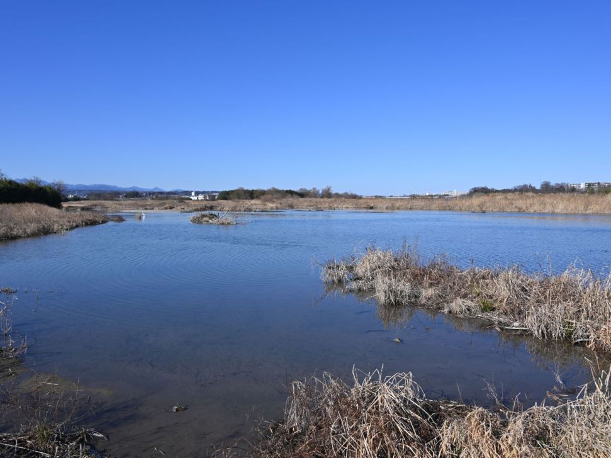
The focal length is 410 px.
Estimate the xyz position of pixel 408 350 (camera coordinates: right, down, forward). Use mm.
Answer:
(1841, 2189, 7417)

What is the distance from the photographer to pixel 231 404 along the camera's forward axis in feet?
17.7

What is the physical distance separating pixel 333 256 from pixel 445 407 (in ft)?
40.3

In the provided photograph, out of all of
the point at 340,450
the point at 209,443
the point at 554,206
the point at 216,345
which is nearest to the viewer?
the point at 340,450

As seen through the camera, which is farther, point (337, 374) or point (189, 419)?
point (337, 374)

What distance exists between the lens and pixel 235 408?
5.27 m

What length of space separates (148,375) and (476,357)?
5.42 m

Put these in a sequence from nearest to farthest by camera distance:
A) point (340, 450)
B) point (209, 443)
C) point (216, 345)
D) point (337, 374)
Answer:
point (340, 450) → point (209, 443) → point (337, 374) → point (216, 345)

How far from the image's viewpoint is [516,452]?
332cm

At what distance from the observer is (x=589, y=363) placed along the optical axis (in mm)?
6830

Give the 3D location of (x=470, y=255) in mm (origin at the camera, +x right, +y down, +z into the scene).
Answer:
(6578, 1074, 16541)

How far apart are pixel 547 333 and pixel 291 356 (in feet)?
16.3

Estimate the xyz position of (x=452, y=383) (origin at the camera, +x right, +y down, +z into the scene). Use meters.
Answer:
(2.16, 2.27, 6.06)

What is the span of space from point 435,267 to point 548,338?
13.0 feet

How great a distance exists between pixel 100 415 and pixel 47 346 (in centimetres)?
309

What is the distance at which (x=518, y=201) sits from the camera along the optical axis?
168 ft

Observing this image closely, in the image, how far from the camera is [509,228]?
1147 inches

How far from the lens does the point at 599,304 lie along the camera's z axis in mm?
7787

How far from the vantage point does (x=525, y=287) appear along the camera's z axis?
924cm

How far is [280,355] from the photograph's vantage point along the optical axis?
279 inches

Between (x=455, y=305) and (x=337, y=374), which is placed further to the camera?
(x=455, y=305)

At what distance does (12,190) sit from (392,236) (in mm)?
34013

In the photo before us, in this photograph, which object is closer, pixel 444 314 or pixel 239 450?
pixel 239 450
